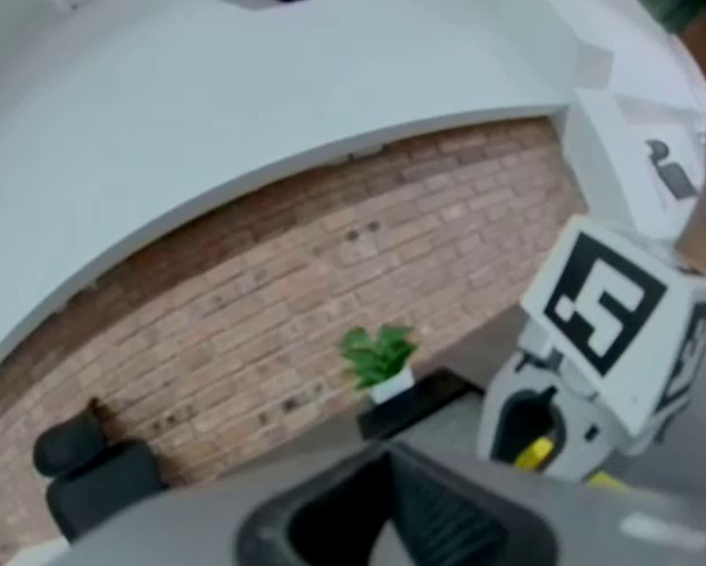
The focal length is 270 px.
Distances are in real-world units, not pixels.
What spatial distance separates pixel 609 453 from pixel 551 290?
0.093 m

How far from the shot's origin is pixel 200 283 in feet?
2.287

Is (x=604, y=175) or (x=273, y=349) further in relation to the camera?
(x=604, y=175)

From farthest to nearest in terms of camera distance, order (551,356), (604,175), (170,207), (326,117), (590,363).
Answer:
1. (604,175)
2. (326,117)
3. (170,207)
4. (551,356)
5. (590,363)

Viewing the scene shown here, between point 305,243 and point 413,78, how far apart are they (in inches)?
23.42

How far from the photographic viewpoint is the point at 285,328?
0.719 metres

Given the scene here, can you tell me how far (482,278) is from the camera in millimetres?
827

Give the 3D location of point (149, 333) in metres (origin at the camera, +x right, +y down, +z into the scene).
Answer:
(-0.576, 0.128, 0.661)

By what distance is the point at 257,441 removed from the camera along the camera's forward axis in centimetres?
67.2

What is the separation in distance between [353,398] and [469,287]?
20.05 inches

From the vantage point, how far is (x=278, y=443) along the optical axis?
680mm

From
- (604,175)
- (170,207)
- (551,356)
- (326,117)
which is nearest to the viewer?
(551,356)

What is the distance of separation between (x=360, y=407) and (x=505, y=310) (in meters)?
0.577

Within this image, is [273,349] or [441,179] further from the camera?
[441,179]

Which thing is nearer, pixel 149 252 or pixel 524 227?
pixel 149 252

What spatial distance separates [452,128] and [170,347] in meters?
1.146

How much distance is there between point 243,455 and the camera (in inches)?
26.01

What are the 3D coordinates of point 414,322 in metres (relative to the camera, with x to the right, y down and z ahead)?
(0.185, 0.119, 0.776)

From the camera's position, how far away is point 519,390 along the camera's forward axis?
0.492ft

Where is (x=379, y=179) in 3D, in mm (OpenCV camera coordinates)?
(77, -321, 802)

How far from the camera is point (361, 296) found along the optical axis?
2.493ft

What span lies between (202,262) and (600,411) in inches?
32.50

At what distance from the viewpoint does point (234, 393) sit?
2.228 ft
